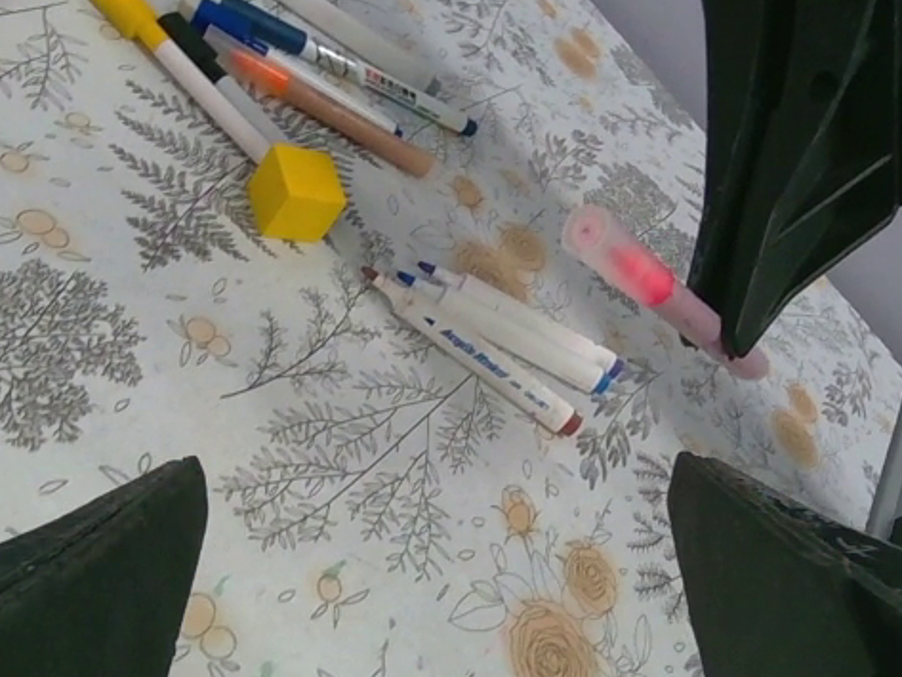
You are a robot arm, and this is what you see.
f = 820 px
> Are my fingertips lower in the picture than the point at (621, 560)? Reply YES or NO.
NO
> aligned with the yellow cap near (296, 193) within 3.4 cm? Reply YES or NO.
NO
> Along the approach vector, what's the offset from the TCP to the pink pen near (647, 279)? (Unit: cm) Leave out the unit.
7.2
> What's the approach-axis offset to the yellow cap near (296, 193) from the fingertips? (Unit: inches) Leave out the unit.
6.3
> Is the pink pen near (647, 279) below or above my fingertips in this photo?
above
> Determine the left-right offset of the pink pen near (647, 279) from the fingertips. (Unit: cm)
right 5.3
